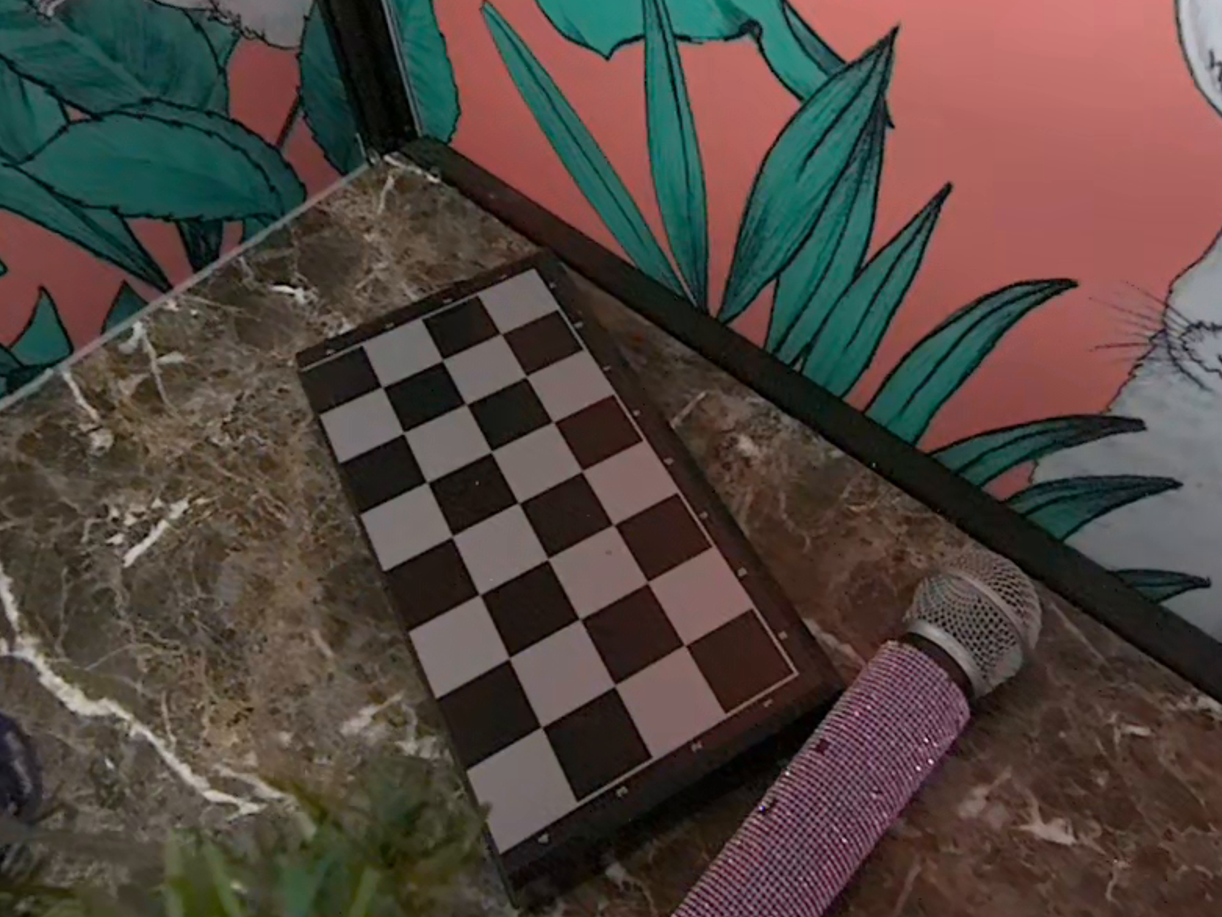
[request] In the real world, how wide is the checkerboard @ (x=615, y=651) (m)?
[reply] around 0.138 m
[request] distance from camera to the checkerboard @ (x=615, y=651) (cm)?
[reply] around 42.2 cm
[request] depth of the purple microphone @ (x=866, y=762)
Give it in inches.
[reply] around 15.0 in
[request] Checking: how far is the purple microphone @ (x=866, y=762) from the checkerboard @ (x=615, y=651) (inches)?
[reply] around 4.2 in
